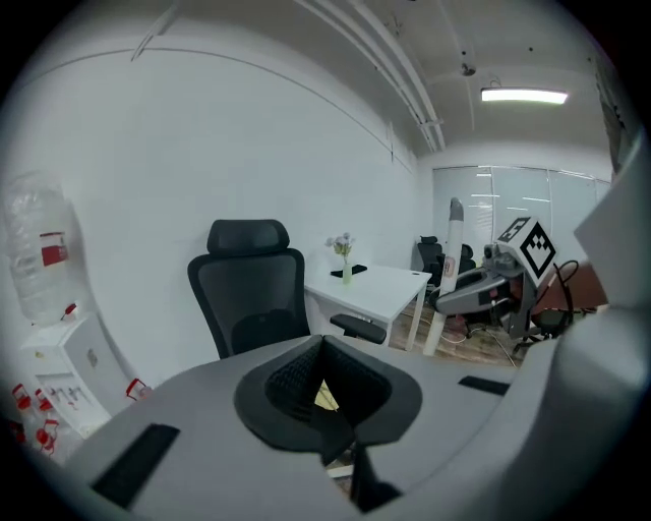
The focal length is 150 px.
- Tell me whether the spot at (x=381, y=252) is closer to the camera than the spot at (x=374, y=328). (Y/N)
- N
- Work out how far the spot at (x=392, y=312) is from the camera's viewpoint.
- about 55.9 cm
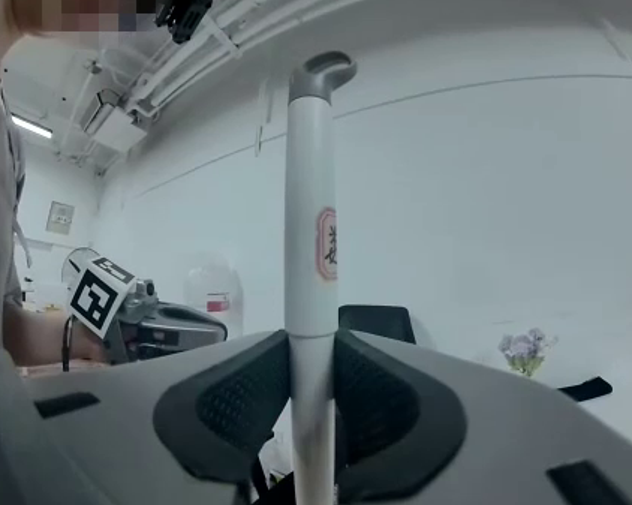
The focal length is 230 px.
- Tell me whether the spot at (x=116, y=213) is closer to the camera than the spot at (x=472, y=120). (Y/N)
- N
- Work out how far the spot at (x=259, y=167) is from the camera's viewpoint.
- about 130.0 cm
